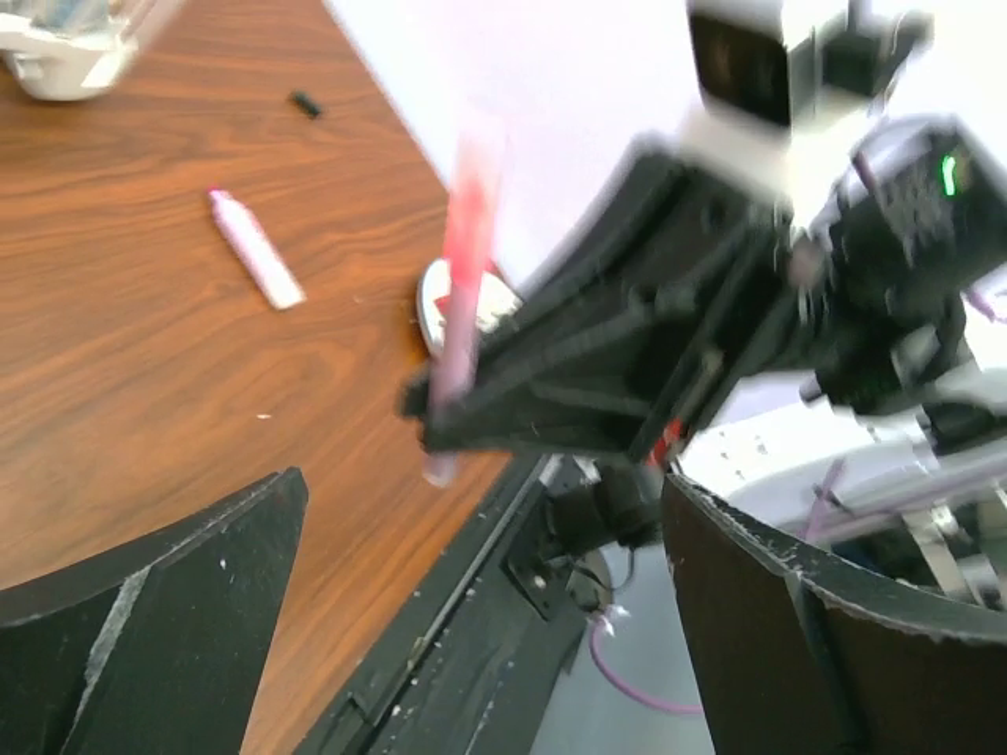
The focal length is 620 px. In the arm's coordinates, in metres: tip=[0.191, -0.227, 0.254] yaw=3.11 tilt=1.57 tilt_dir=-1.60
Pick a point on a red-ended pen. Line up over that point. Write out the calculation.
Red-ended pen: pixel (236, 220)
Spot straight below the gripper: (87, 683)
Error right in the picture ≈ -0.034 m (measured parallel to the ground, though from here the point appears right of the landing spot)
Error up in the picture ≈ 0.305 m
Picture right, in the arm's axes = (cos(yaw), sin(yaw)) = (cos(3.11), sin(3.11)) = (-1.000, 0.032)
Picture up, in the arm's axes = (-sin(yaw), cos(yaw)) = (-0.032, -1.000)
Move = error right × picture right + error up × picture up = -0.034 × (-1.000, 0.032) + 0.305 × (-0.032, -1.000) = (0.024, -0.306) m
New position = tip + move = (0.191, -0.227) + (0.024, -0.306) = (0.215, -0.533) m
Distance to move = √(0.024² + (-0.306)²) = 0.307 m
Lined up before moving (within 0.02 m)? 0.307 ≥ 0.02, so no
